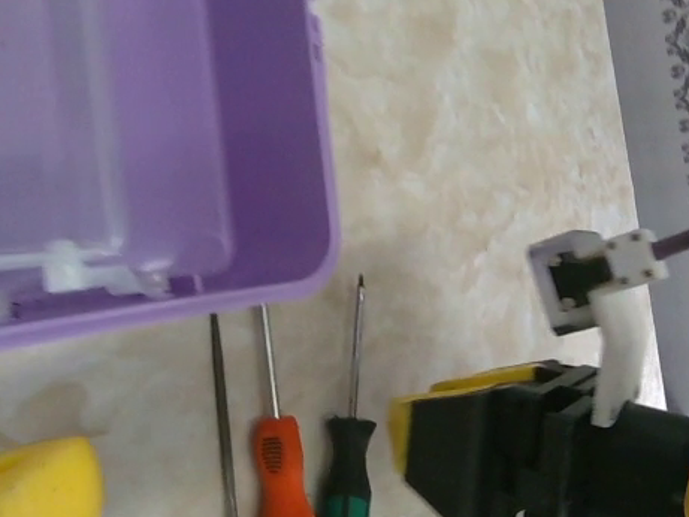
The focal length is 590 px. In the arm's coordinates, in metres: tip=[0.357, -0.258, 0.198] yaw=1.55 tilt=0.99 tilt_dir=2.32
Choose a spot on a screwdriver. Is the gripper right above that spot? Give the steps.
Screwdriver: at (345, 499)
Spot straight below the gripper: (33, 403)
Error right in the image ≈ 0.136 m
Error up in the image ≈ -0.051 m
Image right, in the arm's axes = (cos(yaw), sin(yaw)) = (cos(1.55), sin(1.55)) = (0.021, 1.000)
Image up, in the arm's axes = (-sin(yaw), cos(yaw)) = (-1.000, 0.021)
Move = error right × image right + error up × image up = 0.136 × (0.021, 1.000) + (-0.051) × (-1.000, 0.021) = (0.054, 0.135) m
Target = tip + move = (0.357, -0.258) + (0.054, 0.135) = (0.411, -0.123) m
Distance to move = √(0.054² + 0.135²) = 0.145 m
Lined up (within 0.02 m)? 0.145 ≥ 0.02, so no
